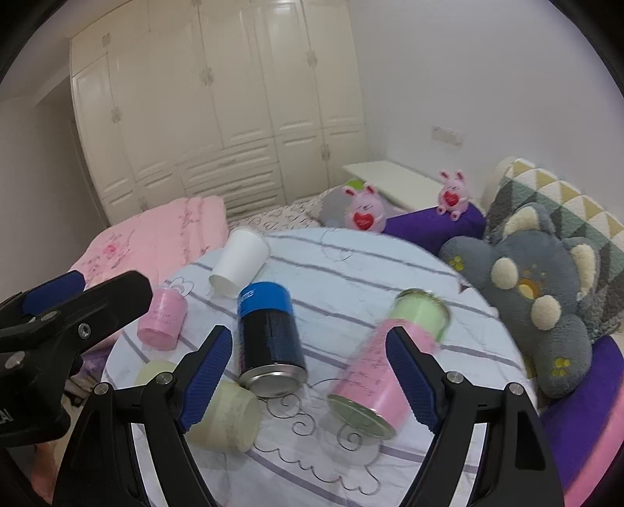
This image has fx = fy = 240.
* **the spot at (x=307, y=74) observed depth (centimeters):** 138
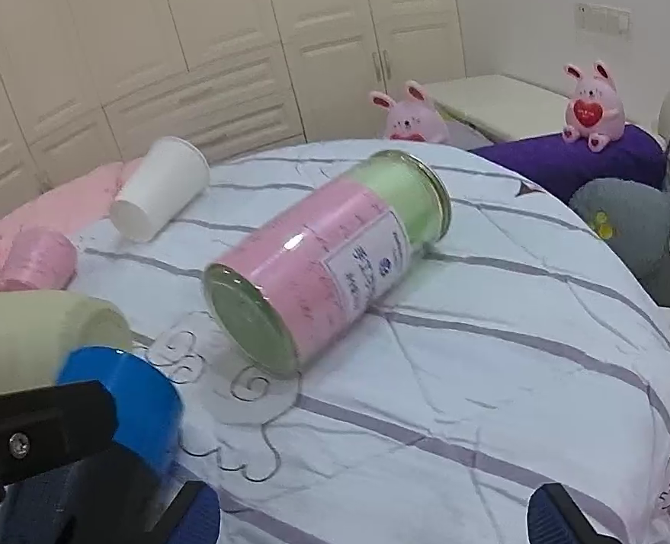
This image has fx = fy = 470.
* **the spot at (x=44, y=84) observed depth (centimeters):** 161
